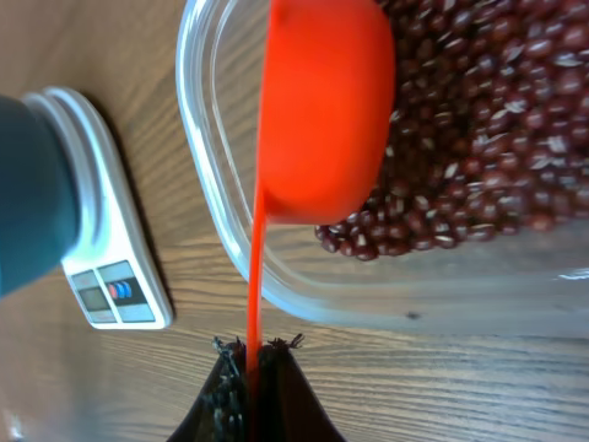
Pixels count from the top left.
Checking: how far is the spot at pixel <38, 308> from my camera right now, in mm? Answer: about 567 mm
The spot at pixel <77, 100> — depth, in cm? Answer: about 30.2 cm
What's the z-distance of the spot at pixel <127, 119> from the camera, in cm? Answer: about 29.7 cm
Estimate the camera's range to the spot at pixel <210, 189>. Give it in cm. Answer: about 13.8 cm
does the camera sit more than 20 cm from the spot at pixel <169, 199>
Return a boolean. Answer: true
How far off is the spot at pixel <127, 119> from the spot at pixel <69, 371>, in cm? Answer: about 42.1 cm
